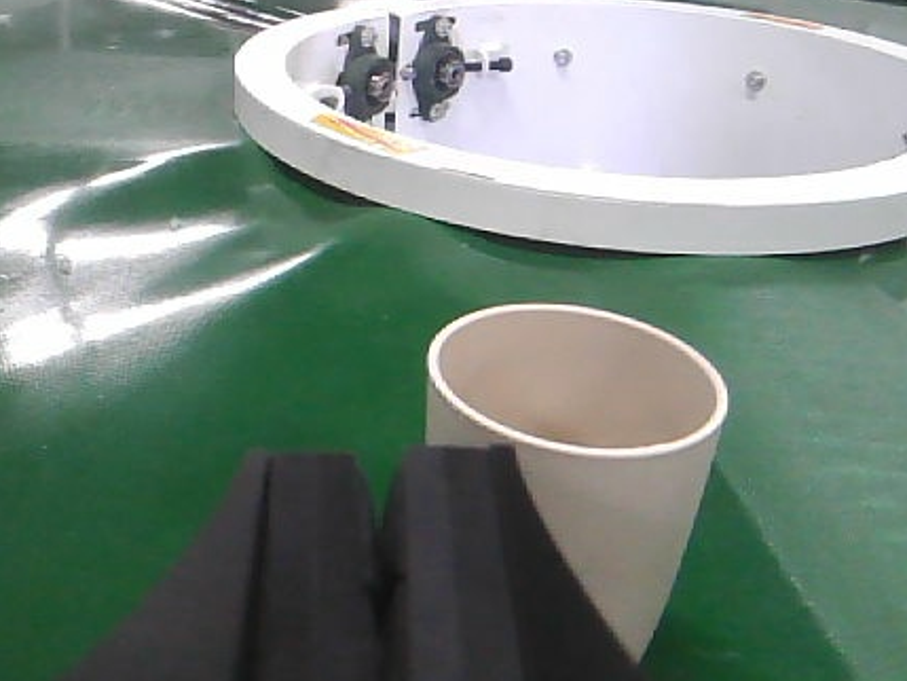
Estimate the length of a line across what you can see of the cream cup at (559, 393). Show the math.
Real span: about 8.1 cm
Edges: (482, 311), (690, 531)
Span in the image = sqrt((690 - 482)^2 + (531 - 311)^2) = 303 px
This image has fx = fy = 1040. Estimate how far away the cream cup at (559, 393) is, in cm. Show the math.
Distance = focal length * real span / span in the image = 1040 * 8.1 / 303 = 27.8 cm
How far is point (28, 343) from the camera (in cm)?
46.7
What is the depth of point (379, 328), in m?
0.497
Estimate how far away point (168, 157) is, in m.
0.703
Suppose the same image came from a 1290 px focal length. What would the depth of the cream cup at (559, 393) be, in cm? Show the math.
Distance = focal length * real span / span in the image = 1290 * 8.1 / 303 = 34.5 cm
